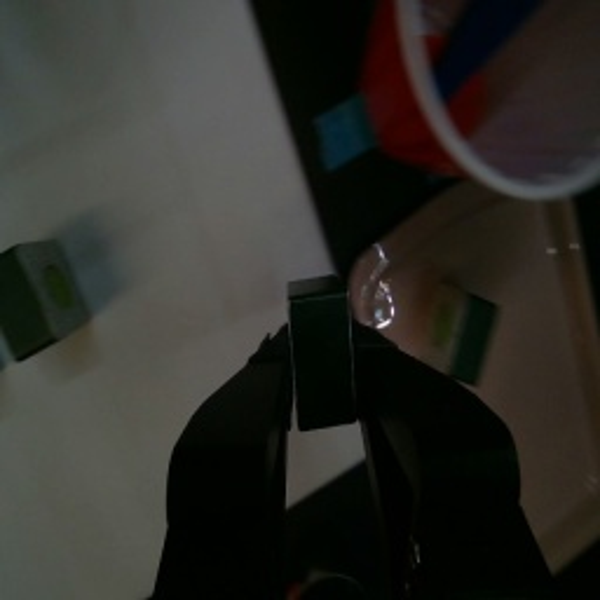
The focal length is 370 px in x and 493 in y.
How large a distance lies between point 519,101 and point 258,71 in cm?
12.8

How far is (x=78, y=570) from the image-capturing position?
21.9 centimetres

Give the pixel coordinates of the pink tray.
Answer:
(505, 305)

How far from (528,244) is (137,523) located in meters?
0.278

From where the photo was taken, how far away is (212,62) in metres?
0.190

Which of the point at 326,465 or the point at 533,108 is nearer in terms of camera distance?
the point at 533,108

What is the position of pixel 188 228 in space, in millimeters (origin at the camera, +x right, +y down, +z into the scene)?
(-62, -30, 201)

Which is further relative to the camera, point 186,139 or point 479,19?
point 186,139

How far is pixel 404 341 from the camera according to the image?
23.0 centimetres

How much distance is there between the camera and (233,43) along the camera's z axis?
0.624 feet

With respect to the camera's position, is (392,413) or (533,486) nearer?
(392,413)

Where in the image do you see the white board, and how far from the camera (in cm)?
(165, 212), 19.7 cm

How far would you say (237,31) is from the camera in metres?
0.190

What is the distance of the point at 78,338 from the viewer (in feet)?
0.656

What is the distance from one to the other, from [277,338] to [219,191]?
9.8 cm

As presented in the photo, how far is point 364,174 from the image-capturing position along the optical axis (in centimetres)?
21.1

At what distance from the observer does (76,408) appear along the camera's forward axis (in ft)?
0.673

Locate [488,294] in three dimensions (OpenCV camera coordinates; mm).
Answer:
(120, -3, 234)

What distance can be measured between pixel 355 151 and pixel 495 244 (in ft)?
0.334
